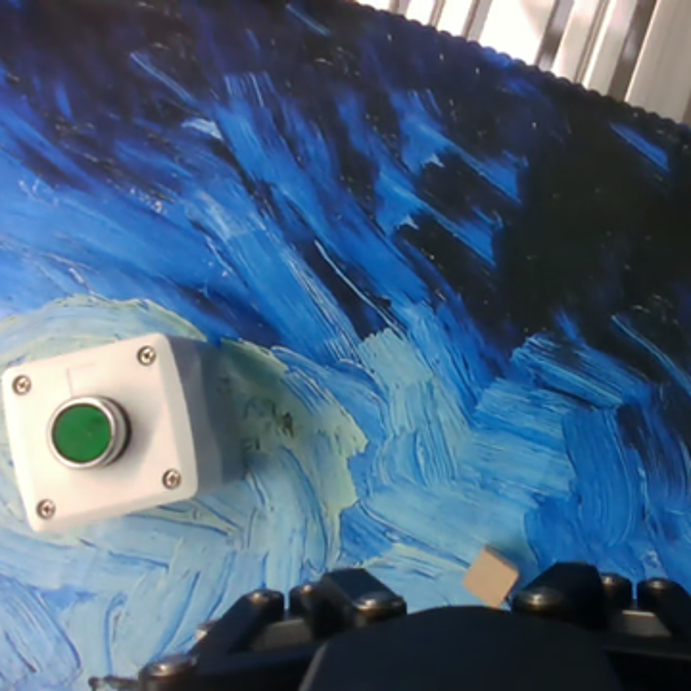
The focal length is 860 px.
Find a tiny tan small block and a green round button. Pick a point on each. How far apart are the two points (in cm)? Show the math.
Tiny tan small block: pixel (492, 576), depth ≈ 39.3 cm
Green round button: pixel (81, 432), depth ≈ 33.3 cm
Offset in the image plane ≈ 17.4 cm
Depth offset = 39.3 - 33.3 = 6.0 cm
Total distance = √(offset in the image plane² + depth offset²) = √(17.4² + 6.0²) = 18.4 cm
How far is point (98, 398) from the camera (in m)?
0.338
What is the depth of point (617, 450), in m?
0.411
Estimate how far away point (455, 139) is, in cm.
42.4
